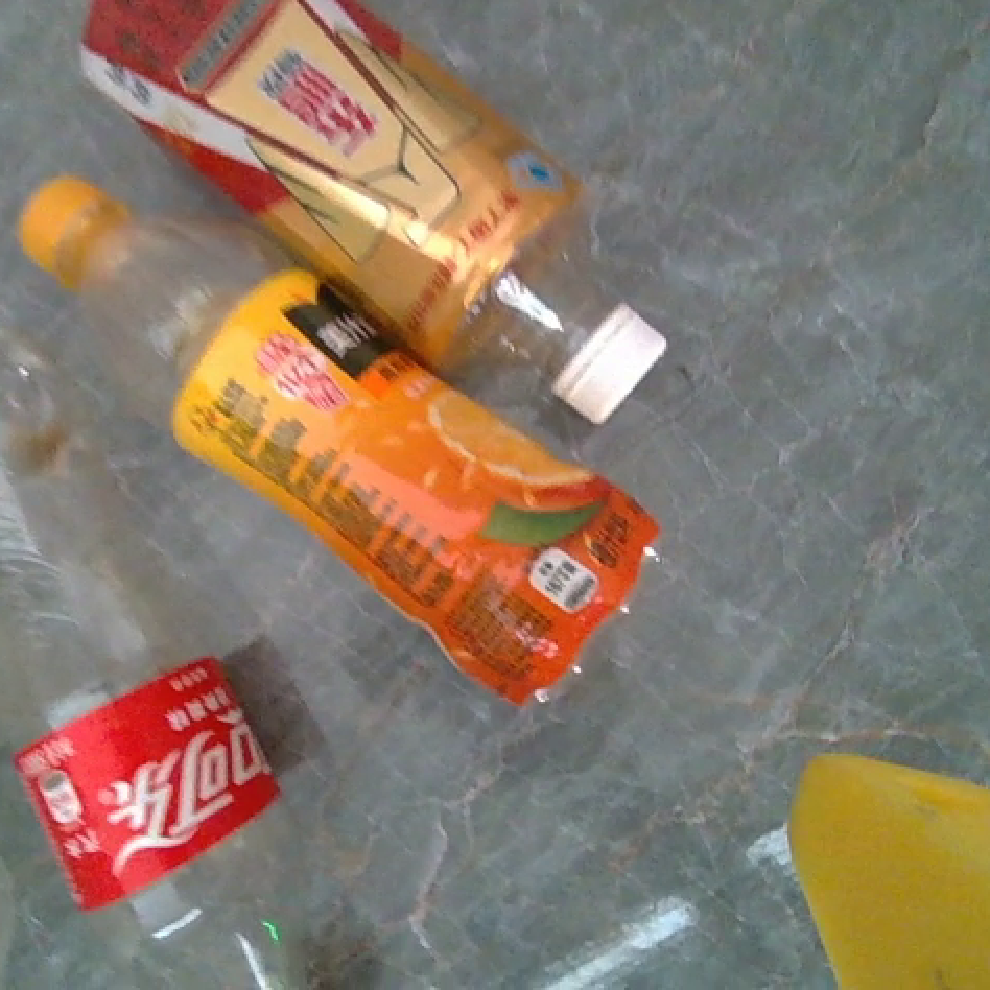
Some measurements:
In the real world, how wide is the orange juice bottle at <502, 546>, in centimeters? About 5.4 cm
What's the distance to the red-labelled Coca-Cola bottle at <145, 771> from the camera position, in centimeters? About 20.7 cm
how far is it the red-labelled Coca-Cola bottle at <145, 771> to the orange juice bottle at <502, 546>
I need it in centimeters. About 10.7 cm
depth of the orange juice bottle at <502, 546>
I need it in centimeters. About 19.6 cm
